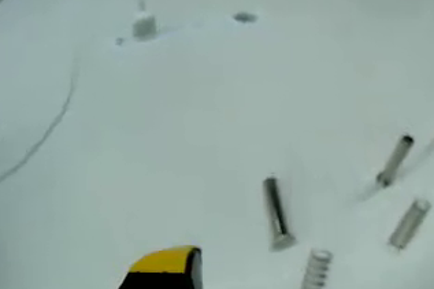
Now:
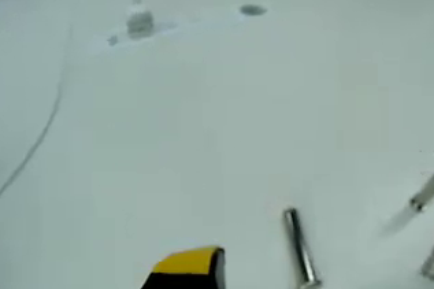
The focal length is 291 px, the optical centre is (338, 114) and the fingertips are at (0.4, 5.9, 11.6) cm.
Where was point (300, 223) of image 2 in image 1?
[279, 190]
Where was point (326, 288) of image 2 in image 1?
[299, 243]
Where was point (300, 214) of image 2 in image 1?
[279, 182]
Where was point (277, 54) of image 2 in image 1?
[267, 54]
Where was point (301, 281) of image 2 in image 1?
[278, 236]
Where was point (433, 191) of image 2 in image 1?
[397, 166]
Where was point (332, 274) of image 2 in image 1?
[305, 233]
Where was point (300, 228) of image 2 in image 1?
[279, 193]
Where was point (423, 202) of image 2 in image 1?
[390, 179]
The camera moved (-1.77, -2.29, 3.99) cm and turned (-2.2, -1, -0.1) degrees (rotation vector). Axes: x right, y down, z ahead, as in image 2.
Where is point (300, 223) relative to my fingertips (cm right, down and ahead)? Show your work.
Same point in image 1: (279, 190)
Lens distortion: small
With the camera's turn undone = (279, 190) rotated by (2.2, 1, 0.1) degrees = (285, 178)
Disparity in y = 178 − 223 = -45 px
Pixels from centre = 178 − 114 = 64 px
Depth = (focal length × move down − pixels from centre × move ahead) ÷ disparity = (291 × (-2.29) − 64 × 3.99) ÷ (-45) = (-666.39 − 255.36) ÷ (-45) = -921.75 ÷ (-45) = 20.5 cm
Right of the camera ≈ -2.8 cm
Down from the camera ≈ 8.1 cm
Offset = (right, down, depth) − fingertips = (-2.8, 8.1, 20.5) − (0.4, 5.9, 11.6) = (-3.2, 2.2, 8.9) cm
Between the fingers? no
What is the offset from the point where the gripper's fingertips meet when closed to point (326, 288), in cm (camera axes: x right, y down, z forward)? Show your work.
Same point in image 1: (299, 243)
Lens distortion: too large to triangulate
Depth by eye ≈ 16.6 cm
Right of the camera ≈ -0.8 cm
Down from the camera ≈ 11.4 cm
Offset = (right, down, depth) − fingertips = (-0.8, 11.4, 16.6) − (0.4, 5.9, 11.6) = (-1.2, 5.5, 5.0) cm
Between the fingers? no
